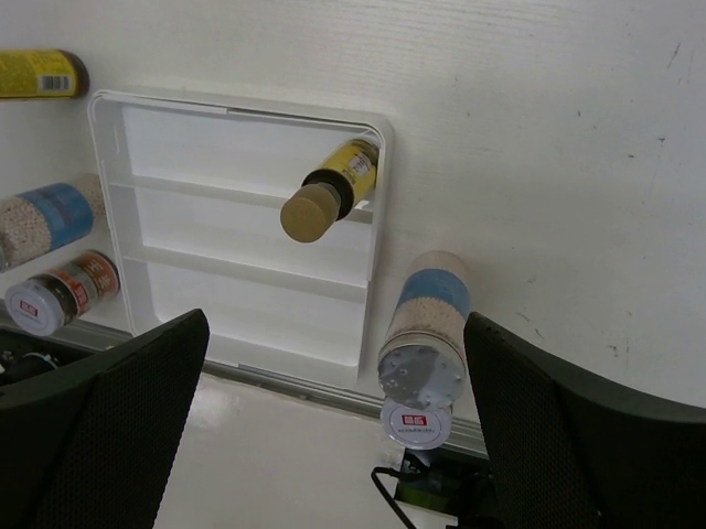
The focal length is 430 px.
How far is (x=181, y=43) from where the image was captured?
37.9 centimetres

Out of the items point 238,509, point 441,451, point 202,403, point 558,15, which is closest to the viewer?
point 558,15

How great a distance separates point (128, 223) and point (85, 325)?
8.47 inches

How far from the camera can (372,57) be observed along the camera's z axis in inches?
13.58

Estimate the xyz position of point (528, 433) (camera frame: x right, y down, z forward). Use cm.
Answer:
(3.8, 3.6, 9.4)

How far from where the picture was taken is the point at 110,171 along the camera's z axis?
411mm

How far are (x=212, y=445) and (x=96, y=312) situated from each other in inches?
9.36

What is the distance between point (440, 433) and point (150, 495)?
0.300m

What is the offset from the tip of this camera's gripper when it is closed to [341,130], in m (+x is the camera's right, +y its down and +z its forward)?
(-0.004, -0.137, 0.219)

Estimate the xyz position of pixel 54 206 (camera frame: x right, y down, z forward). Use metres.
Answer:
(-0.280, -0.060, 0.400)

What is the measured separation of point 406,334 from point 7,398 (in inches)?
9.08

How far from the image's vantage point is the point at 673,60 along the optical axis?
29.6 cm

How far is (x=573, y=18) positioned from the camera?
301 millimetres

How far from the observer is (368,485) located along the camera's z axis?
55.3cm

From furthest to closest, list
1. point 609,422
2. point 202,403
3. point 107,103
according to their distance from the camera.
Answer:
point 202,403, point 107,103, point 609,422

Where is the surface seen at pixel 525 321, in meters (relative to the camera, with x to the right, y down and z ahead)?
(0.163, 0.047, 0.407)

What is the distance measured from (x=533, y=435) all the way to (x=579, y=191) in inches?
12.22

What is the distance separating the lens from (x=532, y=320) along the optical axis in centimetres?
40.5

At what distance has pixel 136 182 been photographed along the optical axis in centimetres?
43.7

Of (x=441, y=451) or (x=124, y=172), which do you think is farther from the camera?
(x=441, y=451)

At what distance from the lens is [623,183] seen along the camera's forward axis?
33.6 centimetres

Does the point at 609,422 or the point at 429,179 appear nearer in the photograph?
the point at 609,422

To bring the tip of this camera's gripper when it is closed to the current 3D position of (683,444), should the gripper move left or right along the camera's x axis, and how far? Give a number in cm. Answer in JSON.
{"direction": "right", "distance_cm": 4.5}

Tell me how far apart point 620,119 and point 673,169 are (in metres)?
0.056

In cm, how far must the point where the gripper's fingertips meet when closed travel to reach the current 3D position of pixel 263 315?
34.4

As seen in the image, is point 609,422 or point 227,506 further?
point 227,506

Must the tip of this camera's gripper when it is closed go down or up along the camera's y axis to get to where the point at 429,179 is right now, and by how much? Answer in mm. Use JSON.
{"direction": "up", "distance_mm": 96}
